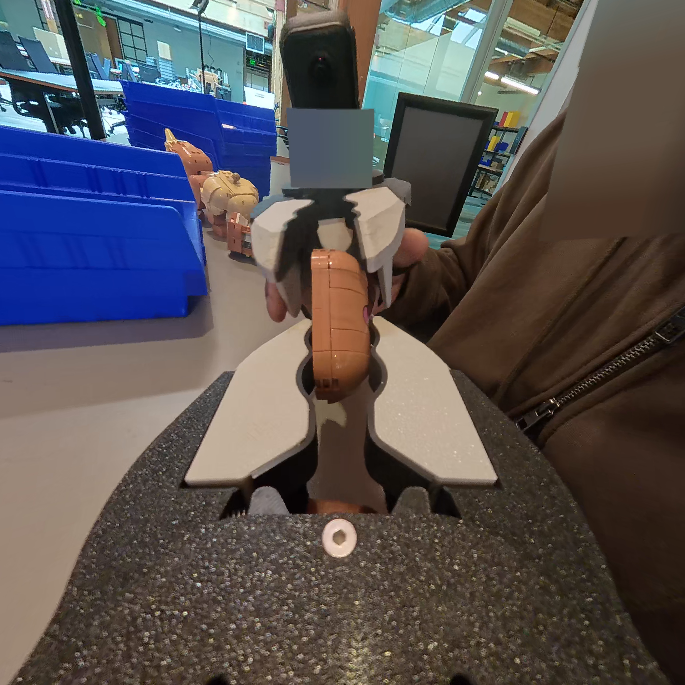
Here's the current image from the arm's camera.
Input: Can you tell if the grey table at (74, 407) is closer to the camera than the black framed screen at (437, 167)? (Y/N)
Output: Y
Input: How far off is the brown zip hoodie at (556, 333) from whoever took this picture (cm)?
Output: 19.5 cm
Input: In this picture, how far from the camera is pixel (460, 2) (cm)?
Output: 329.4 cm
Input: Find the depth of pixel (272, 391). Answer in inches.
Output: 3.4 in
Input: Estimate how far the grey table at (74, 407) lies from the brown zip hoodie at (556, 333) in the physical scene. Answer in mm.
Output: 318 mm
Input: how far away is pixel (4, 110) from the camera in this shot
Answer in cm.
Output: 344.1 cm
